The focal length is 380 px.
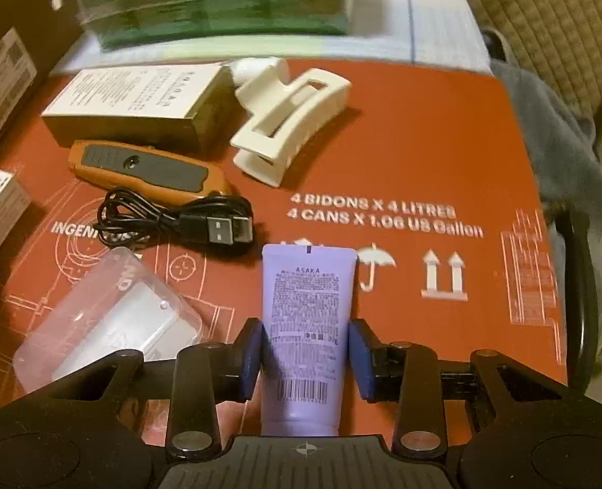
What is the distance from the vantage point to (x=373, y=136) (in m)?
0.241

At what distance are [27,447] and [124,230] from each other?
0.558ft

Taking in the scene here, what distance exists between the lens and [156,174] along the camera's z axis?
212 millimetres

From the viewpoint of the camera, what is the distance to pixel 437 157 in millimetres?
230

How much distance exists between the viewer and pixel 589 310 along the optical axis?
193mm

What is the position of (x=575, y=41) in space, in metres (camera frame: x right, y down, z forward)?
(0.510, -0.374, 0.517)

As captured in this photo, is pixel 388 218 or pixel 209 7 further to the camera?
pixel 209 7

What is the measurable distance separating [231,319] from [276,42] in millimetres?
248

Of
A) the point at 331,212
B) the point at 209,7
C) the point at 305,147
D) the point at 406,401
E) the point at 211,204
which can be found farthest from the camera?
the point at 209,7

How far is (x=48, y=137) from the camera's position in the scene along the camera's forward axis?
27.7cm

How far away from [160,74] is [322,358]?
21.8 cm

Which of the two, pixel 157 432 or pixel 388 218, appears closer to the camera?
pixel 157 432

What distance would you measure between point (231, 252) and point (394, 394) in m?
0.128

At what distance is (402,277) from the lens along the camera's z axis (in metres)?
0.188

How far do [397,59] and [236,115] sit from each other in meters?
0.141

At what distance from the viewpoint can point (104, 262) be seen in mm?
197

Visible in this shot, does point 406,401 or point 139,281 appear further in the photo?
point 139,281

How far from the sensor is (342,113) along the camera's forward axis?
25.5 centimetres

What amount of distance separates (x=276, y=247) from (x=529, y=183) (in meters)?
0.164

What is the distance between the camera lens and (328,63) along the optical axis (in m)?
0.290

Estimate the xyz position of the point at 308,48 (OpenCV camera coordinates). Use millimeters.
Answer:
(6, -166, 302)

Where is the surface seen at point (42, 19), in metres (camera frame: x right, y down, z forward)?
(-0.283, -0.242, 0.302)

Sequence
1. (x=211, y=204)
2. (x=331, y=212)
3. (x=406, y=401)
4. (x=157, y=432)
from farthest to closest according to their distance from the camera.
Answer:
(x=331, y=212) > (x=211, y=204) > (x=157, y=432) > (x=406, y=401)
